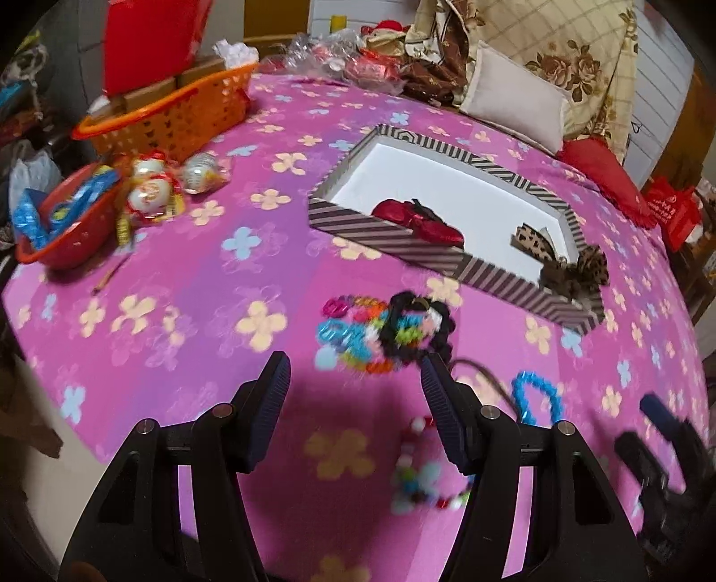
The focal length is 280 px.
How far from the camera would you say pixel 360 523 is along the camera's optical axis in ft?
0.417

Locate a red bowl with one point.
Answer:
(58,228)

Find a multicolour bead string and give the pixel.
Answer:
(423, 484)

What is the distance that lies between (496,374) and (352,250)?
167mm

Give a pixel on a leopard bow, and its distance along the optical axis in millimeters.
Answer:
(567, 267), 251 millimeters

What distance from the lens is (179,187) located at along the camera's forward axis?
25.3cm

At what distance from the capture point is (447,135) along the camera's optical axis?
467 mm

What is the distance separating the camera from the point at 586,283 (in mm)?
234

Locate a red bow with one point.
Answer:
(421, 224)

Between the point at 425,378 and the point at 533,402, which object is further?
the point at 533,402

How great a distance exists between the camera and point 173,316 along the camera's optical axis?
0.191 metres

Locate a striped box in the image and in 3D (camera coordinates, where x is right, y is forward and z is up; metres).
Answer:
[389, 233], at (0.030, 0.230, 0.051)

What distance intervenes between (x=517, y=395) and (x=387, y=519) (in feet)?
0.443

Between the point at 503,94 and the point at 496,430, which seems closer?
the point at 496,430

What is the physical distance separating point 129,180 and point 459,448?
36.0 cm

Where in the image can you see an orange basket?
(175,117)

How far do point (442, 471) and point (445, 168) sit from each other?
14.81 inches

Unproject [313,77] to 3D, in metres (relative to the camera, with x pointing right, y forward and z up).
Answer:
(-0.113, 0.596, 0.605)

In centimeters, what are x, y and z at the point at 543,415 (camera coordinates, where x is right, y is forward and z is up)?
(15.9, 17.6, -10.3)

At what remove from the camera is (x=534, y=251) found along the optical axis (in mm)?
271

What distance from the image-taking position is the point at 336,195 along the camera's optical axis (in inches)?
11.41

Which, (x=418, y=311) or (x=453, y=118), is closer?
(x=418, y=311)

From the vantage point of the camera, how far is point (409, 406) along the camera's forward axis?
17.6cm
